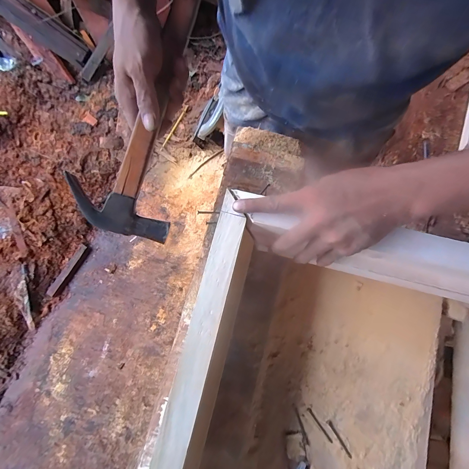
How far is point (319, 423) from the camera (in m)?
0.351
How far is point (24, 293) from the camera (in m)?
1.120
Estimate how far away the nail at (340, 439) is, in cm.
34.9
